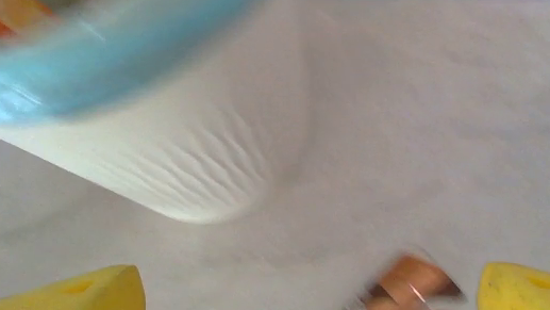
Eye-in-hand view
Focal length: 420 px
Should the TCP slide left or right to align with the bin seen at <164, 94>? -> Left
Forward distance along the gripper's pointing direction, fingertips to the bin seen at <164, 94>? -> 133 millimeters
